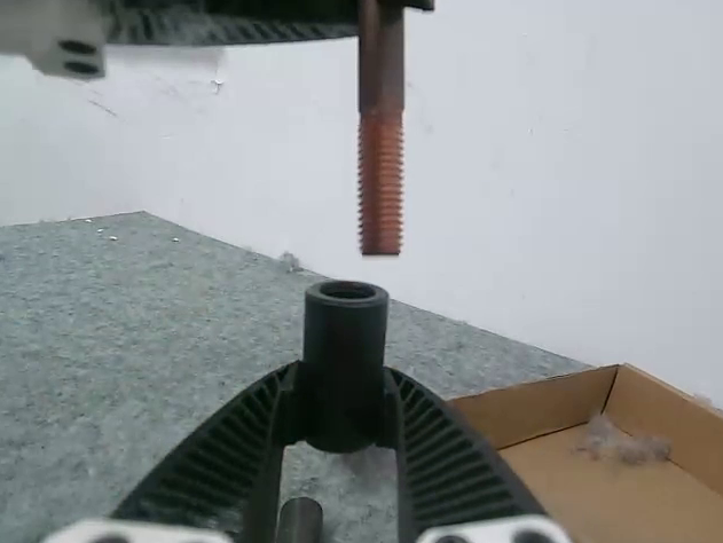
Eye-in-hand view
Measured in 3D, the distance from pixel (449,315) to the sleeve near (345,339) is 17in.
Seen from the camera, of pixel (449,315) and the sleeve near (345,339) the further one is pixel (449,315).
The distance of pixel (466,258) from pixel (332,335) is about 16in.
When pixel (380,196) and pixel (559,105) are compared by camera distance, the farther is pixel (559,105).
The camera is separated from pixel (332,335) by 5in.
